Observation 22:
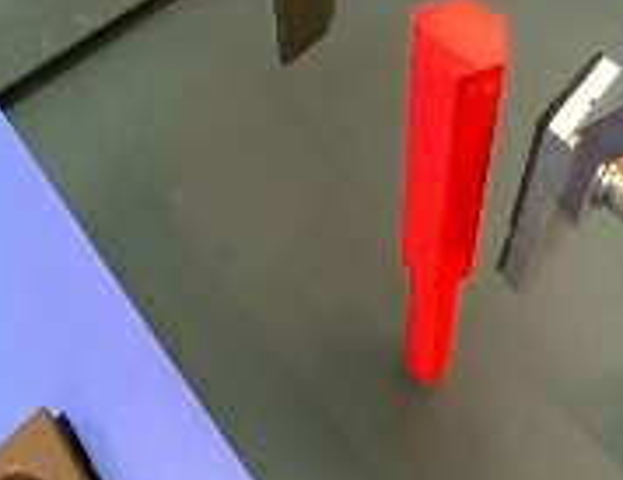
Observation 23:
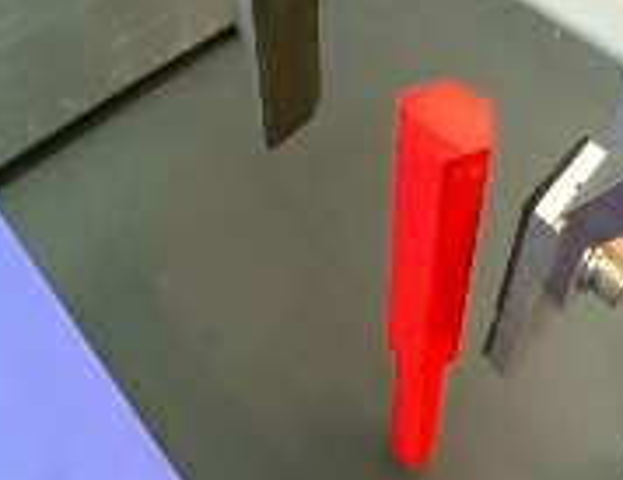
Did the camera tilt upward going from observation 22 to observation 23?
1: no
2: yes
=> 2
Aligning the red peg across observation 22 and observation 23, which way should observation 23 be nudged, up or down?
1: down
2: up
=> 2
